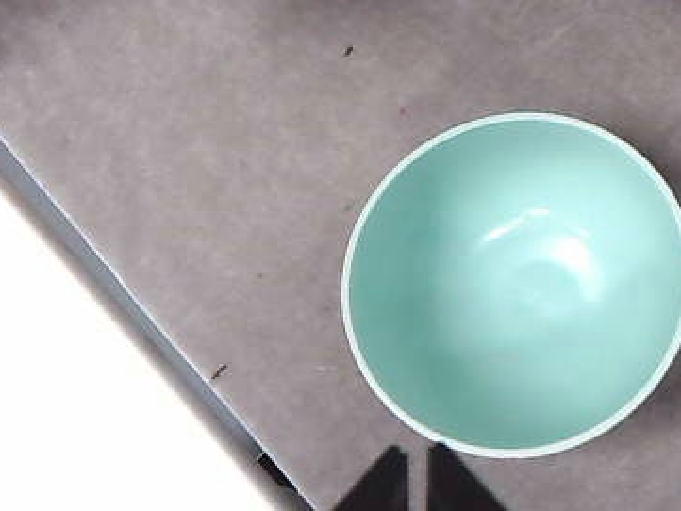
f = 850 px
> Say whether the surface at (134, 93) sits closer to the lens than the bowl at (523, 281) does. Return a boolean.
False
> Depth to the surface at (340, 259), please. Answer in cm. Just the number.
37.2
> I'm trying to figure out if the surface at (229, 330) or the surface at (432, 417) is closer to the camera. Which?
surface at (432, 417)
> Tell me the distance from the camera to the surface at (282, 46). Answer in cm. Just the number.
41.3
